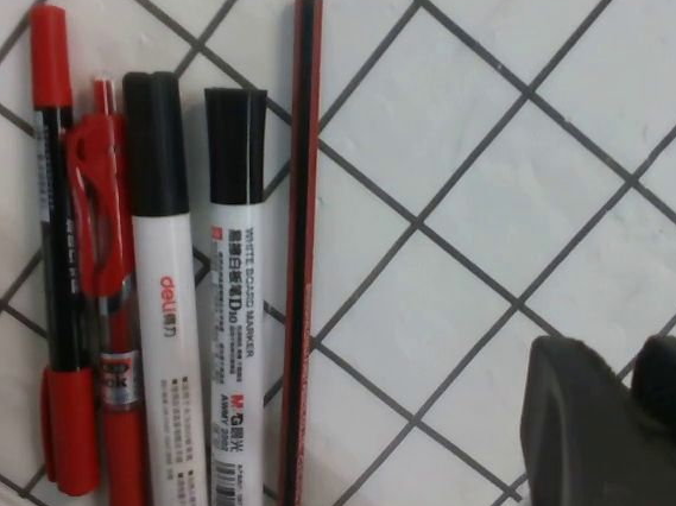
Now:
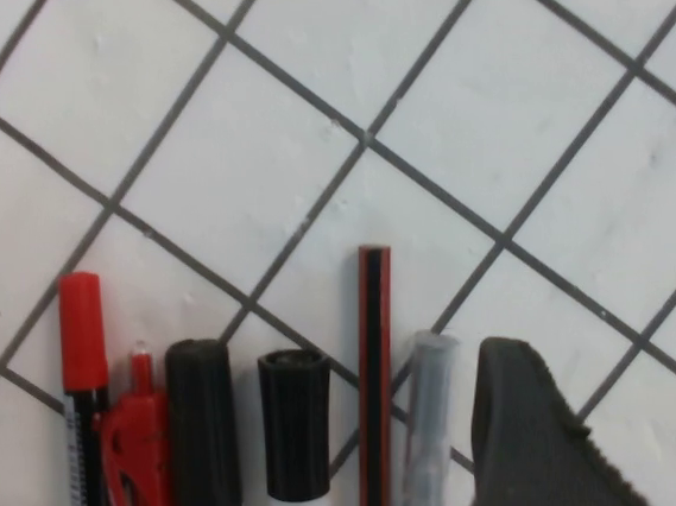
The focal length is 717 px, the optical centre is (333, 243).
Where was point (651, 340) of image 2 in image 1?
[537, 91]
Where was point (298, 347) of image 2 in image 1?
[239, 86]
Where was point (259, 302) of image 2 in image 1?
[207, 44]
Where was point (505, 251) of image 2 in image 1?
[421, 8]
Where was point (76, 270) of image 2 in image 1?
[46, 3]
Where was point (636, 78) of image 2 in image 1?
out of view
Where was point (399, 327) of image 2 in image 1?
[328, 71]
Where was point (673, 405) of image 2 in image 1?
[549, 148]
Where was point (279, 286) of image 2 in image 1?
[225, 30]
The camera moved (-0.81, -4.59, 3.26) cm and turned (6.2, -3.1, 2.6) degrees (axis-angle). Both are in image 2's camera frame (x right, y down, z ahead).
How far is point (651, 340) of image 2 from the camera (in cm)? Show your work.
Same point in image 1: (537, 91)
Lens distortion: small
With the camera's turn undone = (537, 91) rotated by (-6.2, 3.1, -2.6) degrees = (570, 159)
Shift in y = 159 - 340 = -181 px
Pixels from centre = 159 - 243 = -84 px
Depth = (focal length * move down - pixels from centre * move ahead) / shift = (717 * (-4.59) - (-84) * 3.26) / (-181) = (-3291.03 - (-273.84)) / (-181) = -3017.19 / (-181) = 16.7 cm
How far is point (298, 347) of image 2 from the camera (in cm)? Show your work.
Same point in image 1: (239, 86)
Lens distortion: small
With the camera's turn undone = (239, 86) rotated by (-6.2, 3.1, -2.6) degrees = (274, 170)
Shift in y = 170 - 347 = -177 px
Pixels from centre = 170 - 243 = -73 px
Depth = (focal length * move down - pixels from centre * move ahead) / shift = (717 * (-4.59) - (-73) * 3.26) / (-177) = (-3291.03 - (-237.98)) / (-177) = -3053.05 / (-177) = 17.2 cm
